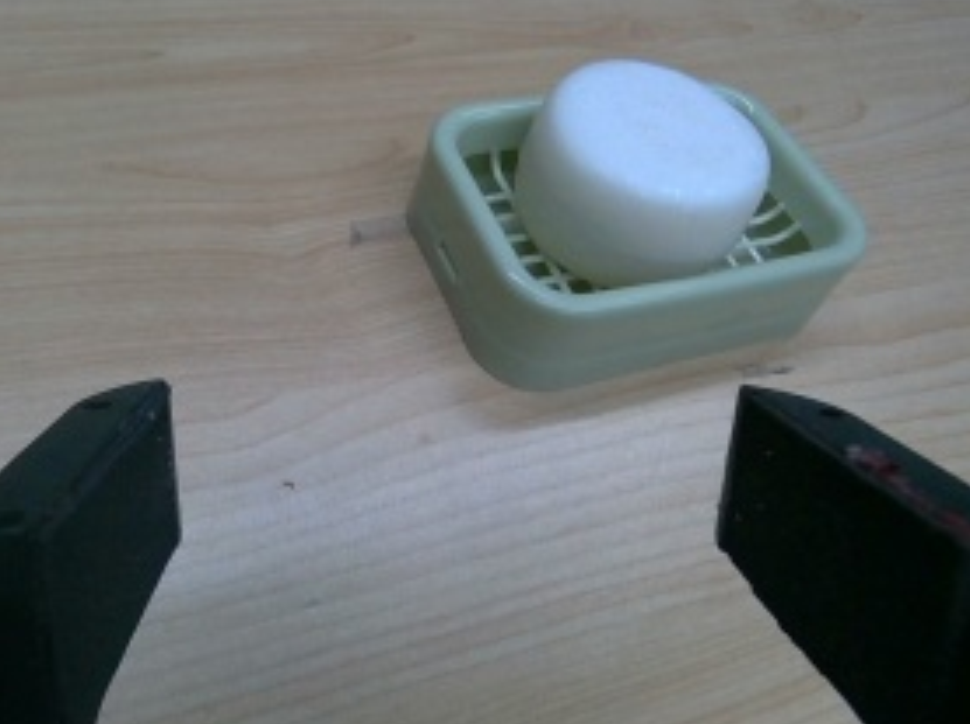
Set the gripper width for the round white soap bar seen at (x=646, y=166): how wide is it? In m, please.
0.061
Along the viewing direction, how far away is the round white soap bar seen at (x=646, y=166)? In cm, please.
19.6
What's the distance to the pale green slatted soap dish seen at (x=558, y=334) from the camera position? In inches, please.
7.7
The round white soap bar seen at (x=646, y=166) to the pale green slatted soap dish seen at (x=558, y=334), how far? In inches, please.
1.9
